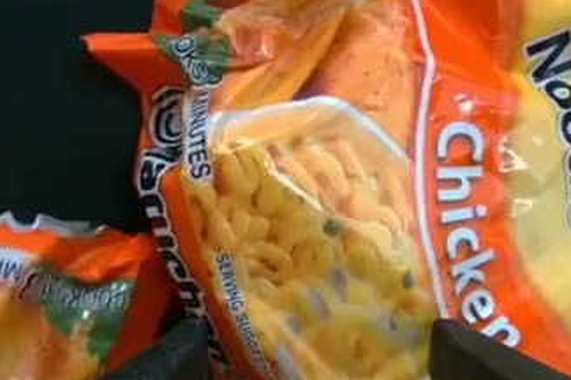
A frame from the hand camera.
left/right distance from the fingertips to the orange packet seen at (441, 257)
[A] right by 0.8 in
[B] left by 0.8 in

A

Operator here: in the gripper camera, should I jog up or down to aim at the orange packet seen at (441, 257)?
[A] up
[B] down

A

